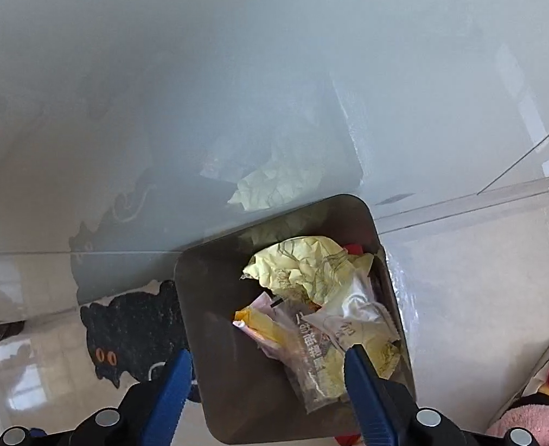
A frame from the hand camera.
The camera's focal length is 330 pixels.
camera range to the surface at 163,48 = 7.1 cm
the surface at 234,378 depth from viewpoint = 33.4 cm
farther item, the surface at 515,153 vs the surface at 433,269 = the surface at 433,269
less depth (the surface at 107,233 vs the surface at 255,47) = the surface at 255,47
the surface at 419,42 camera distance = 8.8 cm
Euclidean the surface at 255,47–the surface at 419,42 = 5.2 cm
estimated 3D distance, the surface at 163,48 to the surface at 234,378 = 33.8 cm
